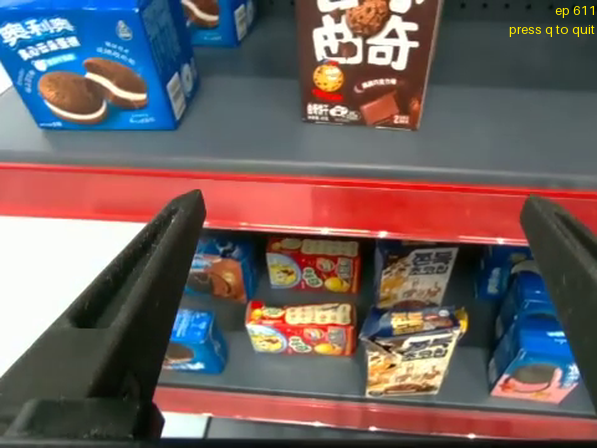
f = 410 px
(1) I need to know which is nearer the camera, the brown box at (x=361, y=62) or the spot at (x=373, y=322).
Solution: The brown box at (x=361, y=62) is the nearer one.
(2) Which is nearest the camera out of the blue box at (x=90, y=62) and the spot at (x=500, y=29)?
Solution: Closer: the blue box at (x=90, y=62)
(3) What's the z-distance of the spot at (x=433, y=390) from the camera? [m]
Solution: Its depth is about 0.536 m.
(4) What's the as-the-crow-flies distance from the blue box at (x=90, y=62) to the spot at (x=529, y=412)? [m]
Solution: approx 0.623 m
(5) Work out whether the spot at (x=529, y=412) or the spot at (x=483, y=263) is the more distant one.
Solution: The spot at (x=483, y=263) is the more distant one.
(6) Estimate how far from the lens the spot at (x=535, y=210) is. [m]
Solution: Roughly 0.114 m.
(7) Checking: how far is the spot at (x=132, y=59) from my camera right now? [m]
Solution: Approximately 0.281 m.
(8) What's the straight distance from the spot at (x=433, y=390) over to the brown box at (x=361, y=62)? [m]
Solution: Straight line: 0.449 m.
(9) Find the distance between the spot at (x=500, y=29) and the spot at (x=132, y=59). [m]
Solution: roughly 0.367 m
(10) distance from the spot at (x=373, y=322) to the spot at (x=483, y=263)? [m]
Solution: Best guess: 0.275 m.
